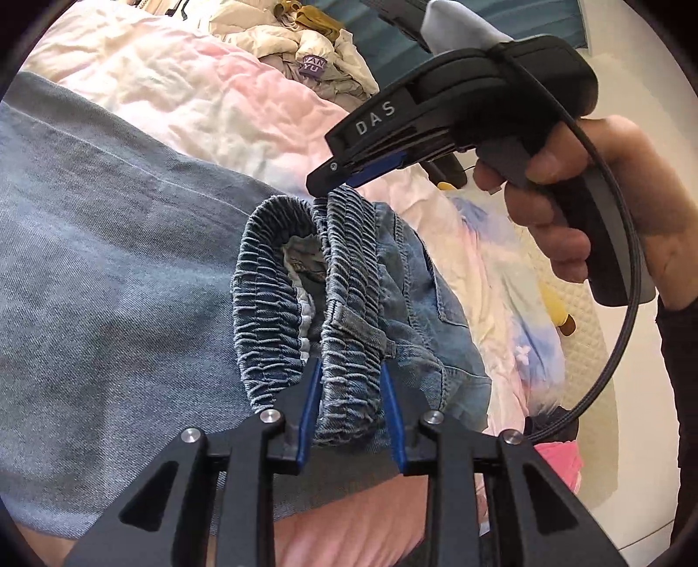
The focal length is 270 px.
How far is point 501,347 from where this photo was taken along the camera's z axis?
723mm

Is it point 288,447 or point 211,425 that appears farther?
point 211,425

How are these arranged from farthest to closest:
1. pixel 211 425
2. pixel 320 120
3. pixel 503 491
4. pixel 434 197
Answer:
pixel 434 197 → pixel 320 120 → pixel 211 425 → pixel 503 491

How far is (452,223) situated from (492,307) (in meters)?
0.321

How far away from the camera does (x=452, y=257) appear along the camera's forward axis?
68.8 centimetres

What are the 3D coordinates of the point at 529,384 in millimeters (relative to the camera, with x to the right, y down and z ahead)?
(650, 313, 764)

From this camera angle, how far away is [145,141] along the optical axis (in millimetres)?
130

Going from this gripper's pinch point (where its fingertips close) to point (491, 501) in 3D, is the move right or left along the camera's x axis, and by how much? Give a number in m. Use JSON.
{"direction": "right", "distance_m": 0.043}

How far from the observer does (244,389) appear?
5.03 inches

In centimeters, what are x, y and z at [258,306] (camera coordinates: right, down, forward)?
(-5.0, 0.5, 14.0)

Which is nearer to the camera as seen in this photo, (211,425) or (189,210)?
(211,425)

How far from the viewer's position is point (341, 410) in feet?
0.368

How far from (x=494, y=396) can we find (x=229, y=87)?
77.2 centimetres

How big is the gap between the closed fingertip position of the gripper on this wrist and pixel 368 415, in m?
0.026

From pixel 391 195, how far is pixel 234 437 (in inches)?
19.41

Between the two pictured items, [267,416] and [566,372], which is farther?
[566,372]

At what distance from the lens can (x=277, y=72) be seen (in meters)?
0.304

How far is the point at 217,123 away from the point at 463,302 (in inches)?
24.74

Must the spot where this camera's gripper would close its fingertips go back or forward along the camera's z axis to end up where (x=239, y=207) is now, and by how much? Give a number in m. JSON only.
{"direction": "forward", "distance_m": 0.049}

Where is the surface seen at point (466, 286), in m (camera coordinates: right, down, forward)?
(0.326, -0.031, 0.692)

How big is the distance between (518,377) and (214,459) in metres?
0.946

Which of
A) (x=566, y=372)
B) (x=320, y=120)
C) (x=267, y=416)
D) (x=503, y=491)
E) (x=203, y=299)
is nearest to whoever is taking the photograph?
(x=503, y=491)

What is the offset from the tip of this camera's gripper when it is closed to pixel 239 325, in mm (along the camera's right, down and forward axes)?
(-59, -20, 4)

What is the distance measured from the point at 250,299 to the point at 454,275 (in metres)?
0.606

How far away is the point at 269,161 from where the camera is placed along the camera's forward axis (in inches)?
9.90

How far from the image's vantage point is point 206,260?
5.79 inches

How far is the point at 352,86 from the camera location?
2.581 ft
